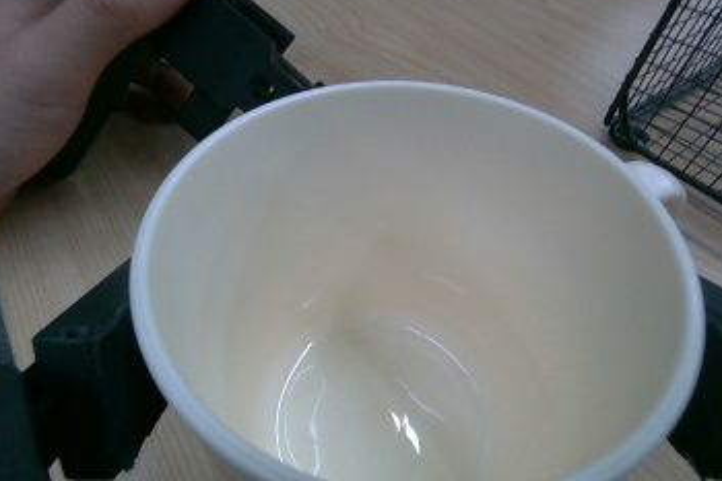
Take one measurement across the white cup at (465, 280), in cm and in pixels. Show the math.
Real size ≈ 8.2 cm
Endpoints: (130, 280), (698, 280)
Size in pixels = 698 − 130 = 568 px
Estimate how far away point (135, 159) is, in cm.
21.8
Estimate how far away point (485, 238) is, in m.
0.106
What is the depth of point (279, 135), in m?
0.089
